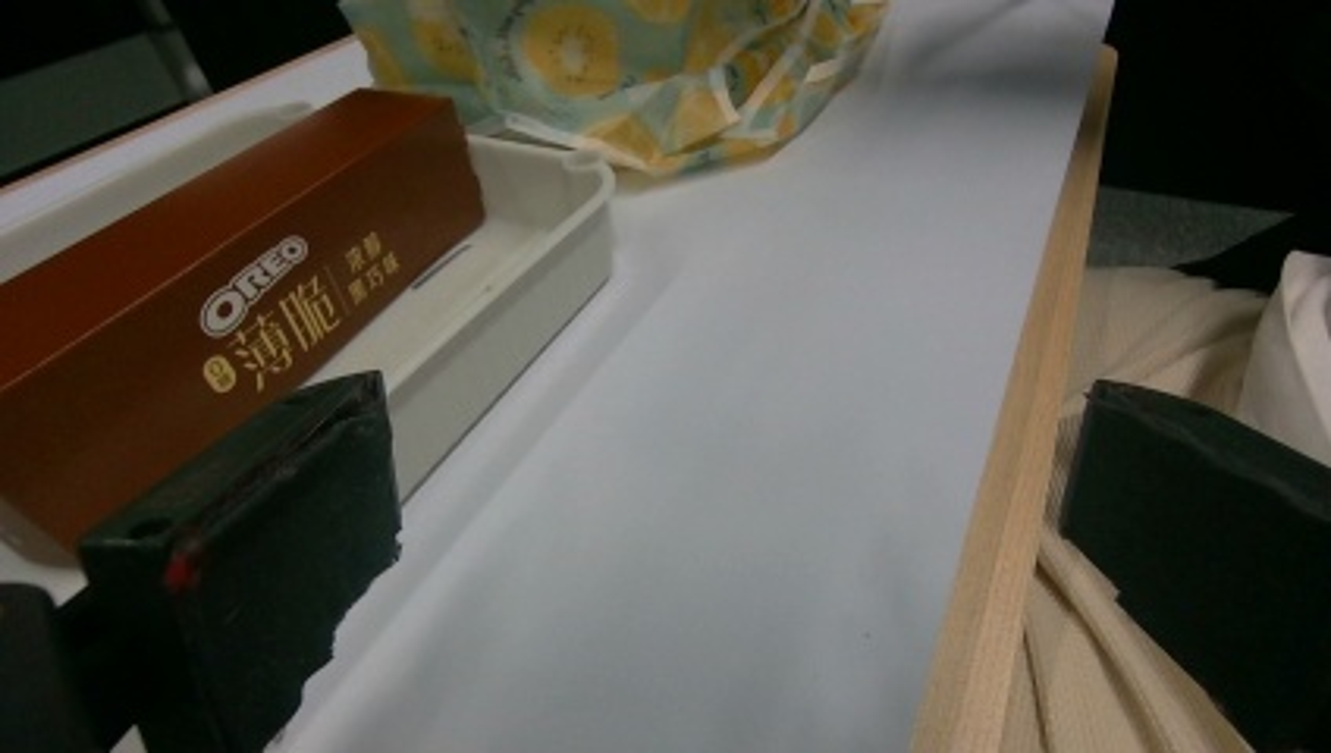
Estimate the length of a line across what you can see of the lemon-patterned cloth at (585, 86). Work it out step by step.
Physical size ~ 23.3 cm
Opposite edges: (381, 86), (839, 86)
Apparent size = 839 - 381 = 458 px
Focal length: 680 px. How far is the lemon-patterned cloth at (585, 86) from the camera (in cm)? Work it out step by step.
Distance = focal length * physical size / apparent size = 680 * 23.3 / 458 = 34.6 cm
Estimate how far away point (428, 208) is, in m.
0.267
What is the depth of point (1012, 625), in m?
0.158
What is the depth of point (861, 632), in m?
0.159
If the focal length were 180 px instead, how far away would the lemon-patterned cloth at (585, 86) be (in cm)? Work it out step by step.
Distance = focal length * physical size / apparent size = 180 * 23.3 / 458 = 9.2 cm
